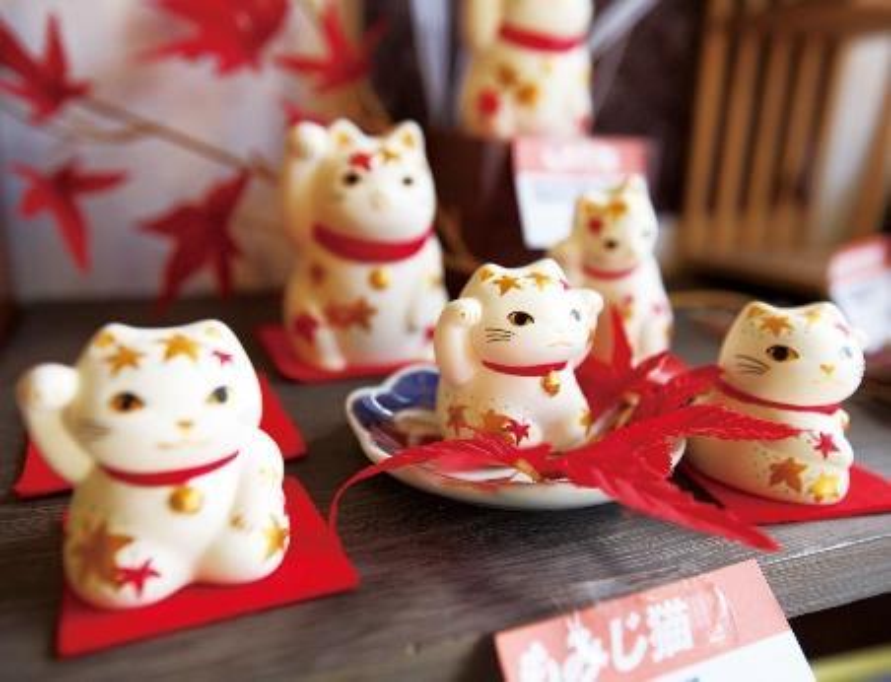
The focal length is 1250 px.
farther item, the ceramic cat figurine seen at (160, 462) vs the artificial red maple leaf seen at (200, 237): artificial red maple leaf
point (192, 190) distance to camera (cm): 54.8
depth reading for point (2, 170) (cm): 51.2
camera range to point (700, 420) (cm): 33.4
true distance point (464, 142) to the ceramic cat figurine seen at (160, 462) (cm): 23.9
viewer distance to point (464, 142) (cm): 48.8
